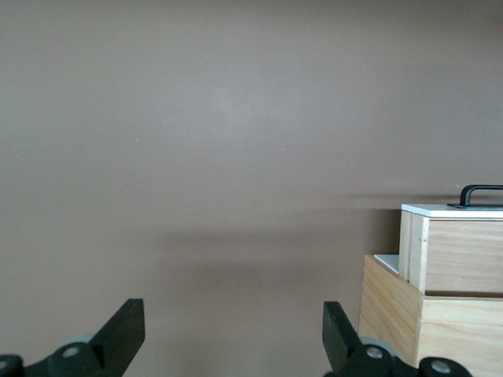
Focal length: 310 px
**How far do I need to slide sideways to line up with the box located at (460, 329)? Report lengths in m. No need to be exact. Return JSON. Positive means right.**
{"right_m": 0.29}

**How far above or below the gripper's pointing line is the box located at (460, 329) in the wrist camera image? Report lengths in m. No need to be exact. Return JSON. Use signs: + is up.**
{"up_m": -0.15}

